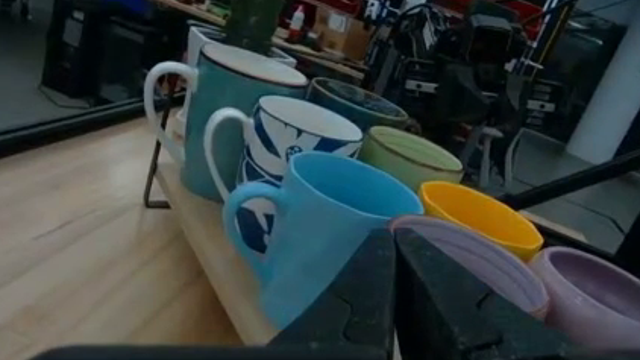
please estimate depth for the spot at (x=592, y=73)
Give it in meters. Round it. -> The spot at (x=592, y=73) sits 4.61m from the camera.
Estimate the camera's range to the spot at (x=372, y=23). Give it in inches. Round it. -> In camera coordinates, the spot at (x=372, y=23) has a depth of 99in.
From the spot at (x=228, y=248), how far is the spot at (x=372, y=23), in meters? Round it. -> Measured in 3D, the distance from the spot at (x=228, y=248) to the spot at (x=372, y=23) is 2.33m.
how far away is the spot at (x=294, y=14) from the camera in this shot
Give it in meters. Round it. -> Measured from the camera, the spot at (x=294, y=14) is 2.85m away.
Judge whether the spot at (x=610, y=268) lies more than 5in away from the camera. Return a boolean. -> True
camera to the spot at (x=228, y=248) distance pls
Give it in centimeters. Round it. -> Measured from the camera, the spot at (x=228, y=248) is 38cm away.
